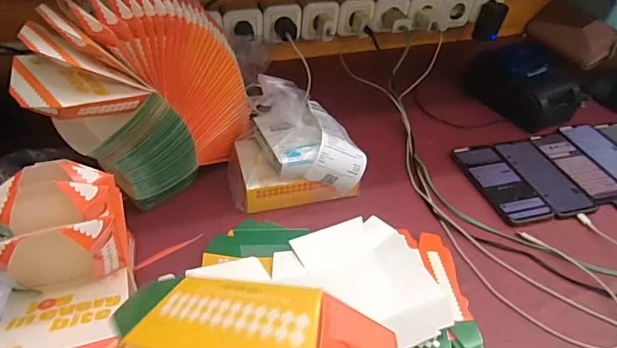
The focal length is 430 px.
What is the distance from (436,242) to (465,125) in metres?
0.306

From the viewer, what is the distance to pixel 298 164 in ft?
1.965

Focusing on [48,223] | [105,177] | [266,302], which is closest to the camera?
[266,302]

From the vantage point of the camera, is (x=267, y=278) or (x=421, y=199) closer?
(x=267, y=278)

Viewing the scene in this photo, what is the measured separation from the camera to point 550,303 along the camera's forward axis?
0.588 meters

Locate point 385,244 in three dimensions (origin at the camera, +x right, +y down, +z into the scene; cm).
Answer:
(9.9, 9.1, 57.7)

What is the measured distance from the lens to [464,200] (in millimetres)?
702

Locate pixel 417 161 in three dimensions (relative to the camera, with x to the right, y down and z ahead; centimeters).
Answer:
(18.6, -2.3, 75.9)

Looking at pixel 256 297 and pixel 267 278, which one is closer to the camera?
pixel 256 297

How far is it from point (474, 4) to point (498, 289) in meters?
0.718

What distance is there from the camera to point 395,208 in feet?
2.221

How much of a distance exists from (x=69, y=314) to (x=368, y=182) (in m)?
0.475

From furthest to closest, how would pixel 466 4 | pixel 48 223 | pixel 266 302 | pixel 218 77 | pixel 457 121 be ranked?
pixel 466 4
pixel 457 121
pixel 218 77
pixel 48 223
pixel 266 302

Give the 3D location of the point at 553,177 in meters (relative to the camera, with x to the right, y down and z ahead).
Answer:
(0.407, 0.004, 0.757)

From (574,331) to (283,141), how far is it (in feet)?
1.422

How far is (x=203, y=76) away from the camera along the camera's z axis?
0.558 meters

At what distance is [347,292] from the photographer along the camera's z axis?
54.4 centimetres

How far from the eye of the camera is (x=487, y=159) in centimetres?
77.1

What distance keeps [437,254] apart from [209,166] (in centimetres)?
36.1

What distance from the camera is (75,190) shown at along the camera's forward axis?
364mm

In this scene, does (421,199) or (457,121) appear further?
(457,121)

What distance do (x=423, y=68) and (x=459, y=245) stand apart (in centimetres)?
43.1

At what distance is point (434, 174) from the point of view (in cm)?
74.5
